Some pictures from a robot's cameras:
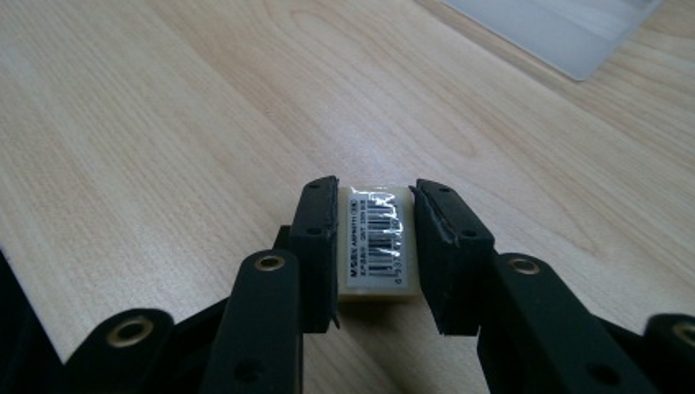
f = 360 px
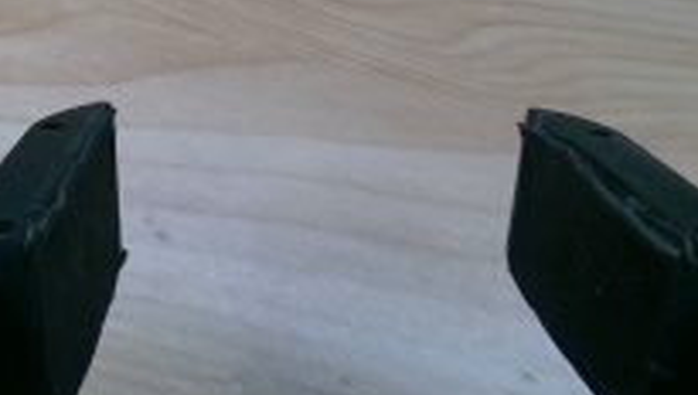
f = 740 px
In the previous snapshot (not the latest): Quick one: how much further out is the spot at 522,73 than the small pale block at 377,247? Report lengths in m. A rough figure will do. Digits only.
0.05
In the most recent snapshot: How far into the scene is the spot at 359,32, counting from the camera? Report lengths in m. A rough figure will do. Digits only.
0.18
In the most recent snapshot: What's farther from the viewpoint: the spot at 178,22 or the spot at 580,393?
spot at 178,22
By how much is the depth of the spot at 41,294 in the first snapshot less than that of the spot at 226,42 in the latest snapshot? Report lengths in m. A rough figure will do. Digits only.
0.07
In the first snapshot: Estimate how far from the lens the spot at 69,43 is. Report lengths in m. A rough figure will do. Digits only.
0.15
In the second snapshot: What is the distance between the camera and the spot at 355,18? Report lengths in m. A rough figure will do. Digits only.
0.19
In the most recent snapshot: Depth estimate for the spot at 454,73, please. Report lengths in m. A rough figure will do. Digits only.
0.18
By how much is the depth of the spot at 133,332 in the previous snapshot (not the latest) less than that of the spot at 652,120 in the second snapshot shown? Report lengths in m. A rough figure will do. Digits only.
0.12
